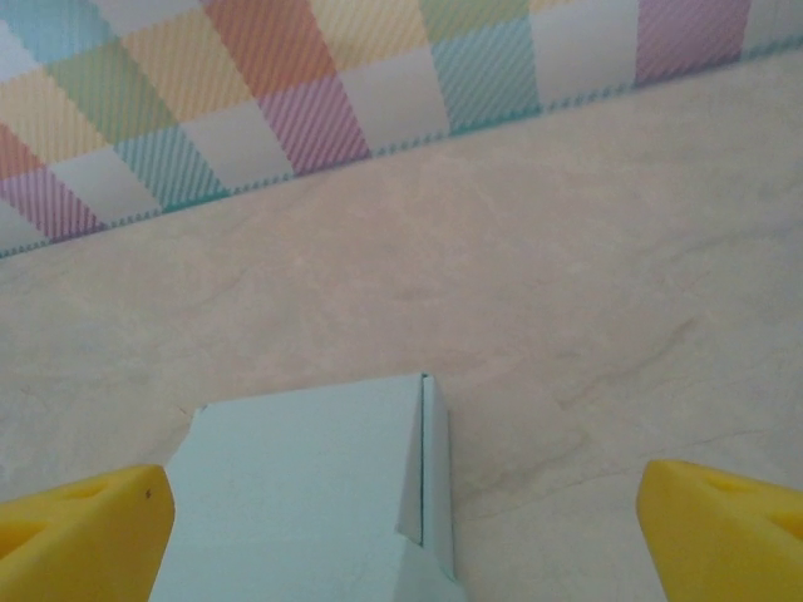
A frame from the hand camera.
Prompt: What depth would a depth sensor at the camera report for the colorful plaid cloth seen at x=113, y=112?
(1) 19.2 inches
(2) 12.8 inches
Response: (1)

